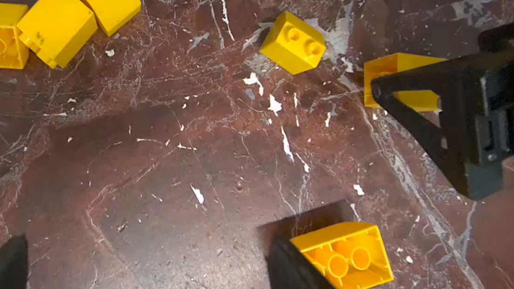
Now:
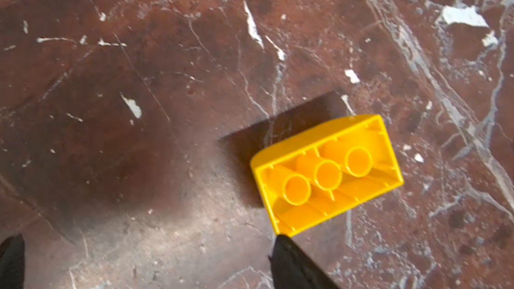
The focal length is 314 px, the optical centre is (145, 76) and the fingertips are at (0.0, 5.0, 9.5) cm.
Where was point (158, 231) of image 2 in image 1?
out of view
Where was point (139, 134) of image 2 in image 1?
[201, 215]
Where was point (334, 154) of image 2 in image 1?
[343, 250]
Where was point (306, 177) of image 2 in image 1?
[322, 265]
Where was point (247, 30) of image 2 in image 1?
[282, 147]
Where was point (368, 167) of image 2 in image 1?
[367, 263]
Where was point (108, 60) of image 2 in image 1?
[183, 159]
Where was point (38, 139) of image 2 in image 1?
[130, 211]
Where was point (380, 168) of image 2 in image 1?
[377, 265]
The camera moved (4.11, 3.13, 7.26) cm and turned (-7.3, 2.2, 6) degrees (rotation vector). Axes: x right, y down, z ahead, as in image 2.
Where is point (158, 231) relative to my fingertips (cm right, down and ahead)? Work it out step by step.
Match in image 1: out of view, so can't triangulate
Depth: about 15.5 cm
Right of the camera: about 0.6 cm
Down from the camera: about 7.2 cm
Offset = (right, down, depth) - fingertips = (0.6, 7.2, 15.5) - (0.0, 5.0, 9.5) = (0.6, 2.2, 6.0) cm
Between the fingers? no
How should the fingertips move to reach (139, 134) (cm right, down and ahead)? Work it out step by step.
Match in image 1: (201, 215)
Lens distortion: small
Corrected for the turn = (201, 215) rotated by (7.3, -2.2, -6) degrees = (198, 163)
Disparity in x = 198 - 139 = 59 px
Pixels from centre = 198 - 145 = 53 px
Depth = (focal length * move right - pixels from centre * move ahead) / disparity = (314 * 4.11 - 53 * 7.26) / 59 = (1290.54 - 384.78) / 59 = 905.76 / 59 = 15.4 cm
Right of the camera: about -0.3 cm
Down from the camera: about 2.6 cm
Offset = (right, down, depth) - fingertips = (-0.3, 2.6, 15.4) - (0.0, 5.0, 9.5) = (-0.3, -2.4, 5.9) cm
Between the fingers? no
